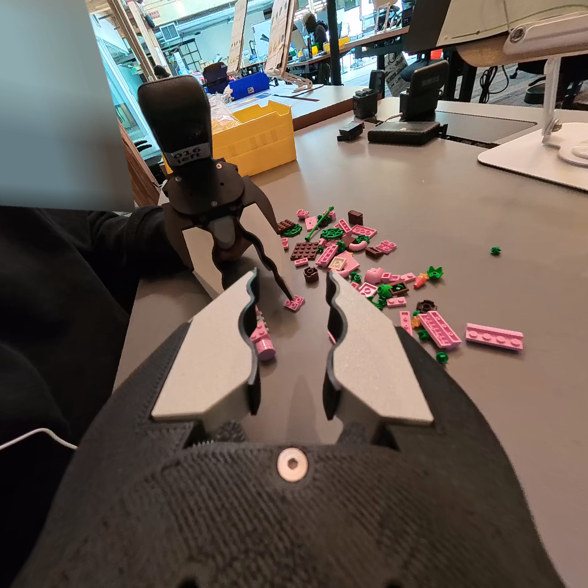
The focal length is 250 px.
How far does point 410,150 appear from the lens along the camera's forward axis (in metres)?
0.46

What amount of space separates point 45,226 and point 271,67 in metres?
1.30

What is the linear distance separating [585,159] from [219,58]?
662.0cm

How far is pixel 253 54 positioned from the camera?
4.79 meters

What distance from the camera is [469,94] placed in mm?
1915

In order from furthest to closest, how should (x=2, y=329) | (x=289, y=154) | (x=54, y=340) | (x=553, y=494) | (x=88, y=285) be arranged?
1. (x=289, y=154)
2. (x=88, y=285)
3. (x=54, y=340)
4. (x=2, y=329)
5. (x=553, y=494)

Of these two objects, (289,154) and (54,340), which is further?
(289,154)

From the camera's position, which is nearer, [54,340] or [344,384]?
[344,384]

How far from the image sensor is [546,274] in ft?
0.69

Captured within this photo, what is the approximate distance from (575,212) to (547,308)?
0.482ft

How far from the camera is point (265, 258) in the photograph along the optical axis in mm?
236

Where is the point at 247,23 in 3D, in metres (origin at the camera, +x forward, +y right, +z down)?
(4.831, -0.915, -5.305)

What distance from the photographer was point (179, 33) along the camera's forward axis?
15.790 ft

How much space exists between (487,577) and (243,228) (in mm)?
240

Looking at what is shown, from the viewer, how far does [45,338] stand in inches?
9.09

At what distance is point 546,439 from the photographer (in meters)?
0.14

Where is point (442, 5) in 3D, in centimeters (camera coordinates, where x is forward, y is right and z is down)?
(28.9, 17.4, -33.9)
